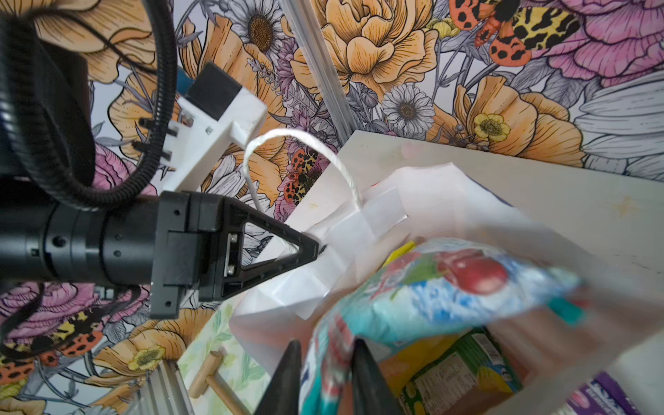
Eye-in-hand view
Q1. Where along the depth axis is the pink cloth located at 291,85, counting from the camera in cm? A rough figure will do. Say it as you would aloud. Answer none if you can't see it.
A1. none

Q2. am i right that the spot at pixel 483,361 is further from camera than the spot at pixel 376,220
A2. yes

Q3. Guess how far the spot at pixel 469,361 is from the lens. Give it in cm. A rough figure will do. Say it as you would aloud.
A3. twenty-six centimetres

Q4. Of the two, the spot at pixel 376,73 and the green packet located at 463,367, which one is farther back? Answer none if you can't see it.
A4. the spot at pixel 376,73

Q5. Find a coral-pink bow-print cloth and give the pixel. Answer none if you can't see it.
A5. none

